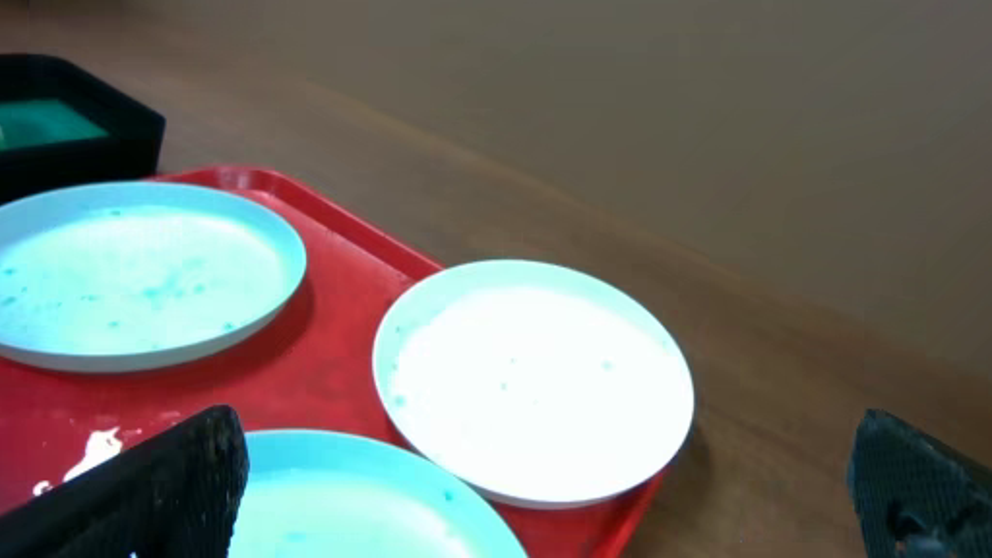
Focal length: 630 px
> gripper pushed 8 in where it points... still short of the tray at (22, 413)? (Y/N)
N
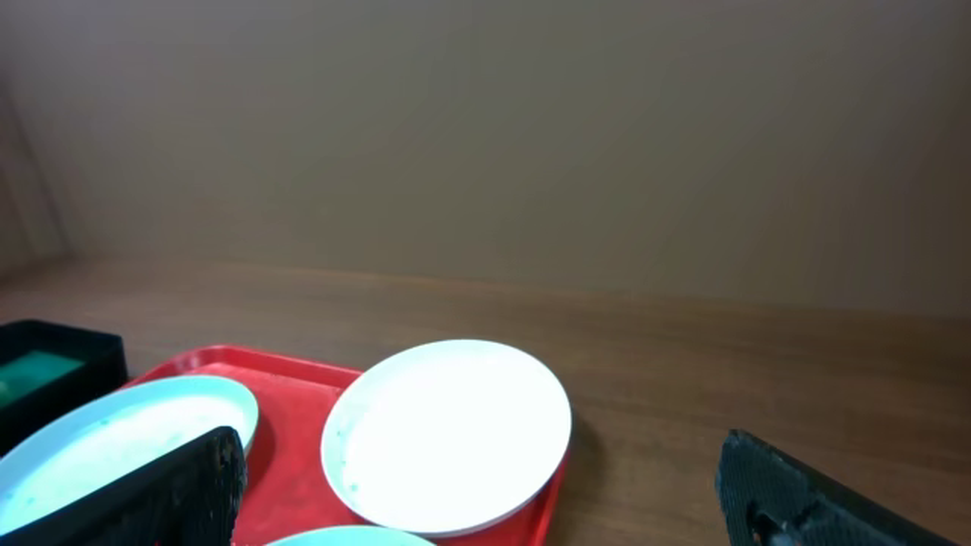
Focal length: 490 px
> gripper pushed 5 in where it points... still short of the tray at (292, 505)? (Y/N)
Y
